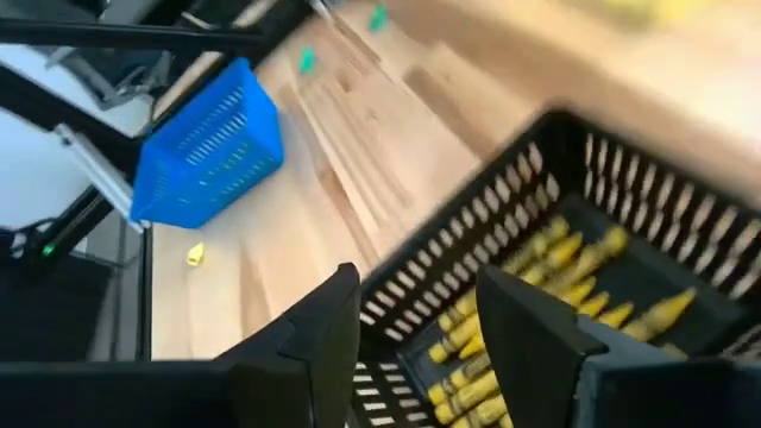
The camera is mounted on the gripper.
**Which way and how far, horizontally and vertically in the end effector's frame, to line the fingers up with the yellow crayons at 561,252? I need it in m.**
right: 0.071 metres, down: 0.025 metres

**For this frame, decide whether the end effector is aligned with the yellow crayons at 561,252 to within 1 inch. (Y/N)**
N

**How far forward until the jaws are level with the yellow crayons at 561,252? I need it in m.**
0.068 metres

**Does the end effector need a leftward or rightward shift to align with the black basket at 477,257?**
right

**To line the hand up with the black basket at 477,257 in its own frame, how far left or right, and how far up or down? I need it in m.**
right: 0.033 metres, down: 0.032 metres

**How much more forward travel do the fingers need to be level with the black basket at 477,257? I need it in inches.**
3.0 inches

